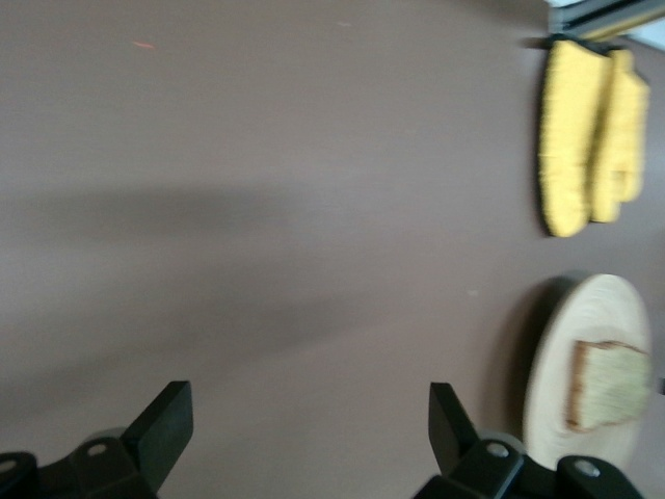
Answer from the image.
Is the spot at (516, 156) less than 0.9 m out from the lens? True or false?
Answer:
True.
how about the spot at (434, 376), is it farther than 0.3 m from the camera
True or false?
Answer:
True.
Distance to the spot at (627, 469) exceeds distance to the spot at (627, 138) by how much in m? Just the number.
Answer:
0.132
Please tell me the depth of the spot at (564, 63) as seen from the camera. Measure in m. Just the number.
Answer:
0.461
What is the depth value of the spot at (381, 52) in m? Just the number.
Answer:
0.343
